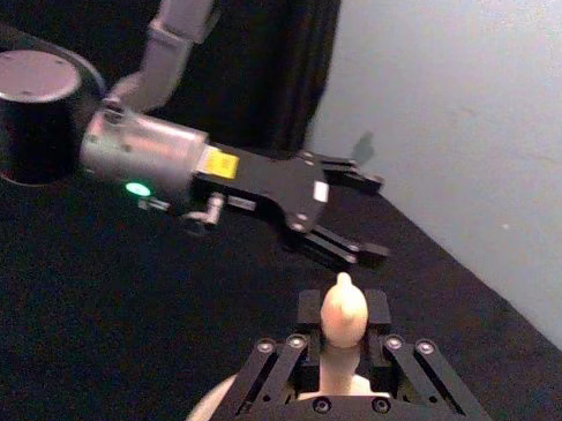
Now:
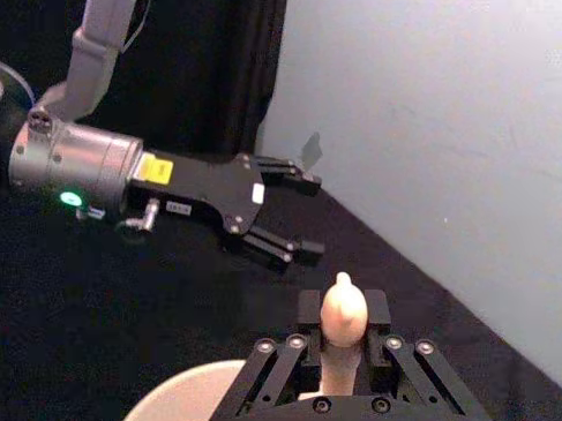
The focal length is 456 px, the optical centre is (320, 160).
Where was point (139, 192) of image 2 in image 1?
[203, 185]
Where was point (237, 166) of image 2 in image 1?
[299, 163]
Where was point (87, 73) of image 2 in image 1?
[161, 64]
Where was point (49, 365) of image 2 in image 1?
[111, 351]
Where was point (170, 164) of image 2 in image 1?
[234, 158]
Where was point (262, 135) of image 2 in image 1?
[312, 131]
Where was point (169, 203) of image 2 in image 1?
[231, 197]
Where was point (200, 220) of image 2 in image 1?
[263, 216]
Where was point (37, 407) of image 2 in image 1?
[101, 392]
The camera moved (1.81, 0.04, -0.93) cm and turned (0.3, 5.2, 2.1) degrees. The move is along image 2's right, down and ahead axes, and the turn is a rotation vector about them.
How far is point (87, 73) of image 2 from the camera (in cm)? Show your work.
Match in image 1: (161, 64)
Lens distortion: small
Corrected for the turn = (161, 64) rotated by (-0.3, -5.2, -2.1) degrees = (110, 70)
Disparity in x = 110 - 87 = 23 px
Pixels from centre = 110 - 320 = -210 px
Depth = (focal length · move right - pixels from centre · move ahead) / disparity = (456 · 1.81 - (-210) · (-0.93)) / 23 = (825.36 - 195.3) / 23 = 630.06 / 23 = 27.4 cm
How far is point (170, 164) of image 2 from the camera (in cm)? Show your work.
Match in image 1: (234, 158)
Lens distortion: small
Corrected for the turn = (234, 158) rotated by (-0.3, -5.2, -2.1) degrees = (190, 164)
Disparity in x = 190 - 170 = 20 px
Pixels from centre = 190 - 320 = -130 px
Depth = (focal length · move right - pixels from centre · move ahead) / disparity = (456 · 1.81 - (-130) · (-0.93)) / 20 = (825.36 - 120.9) / 20 = 704.46 / 20 = 35.2 cm
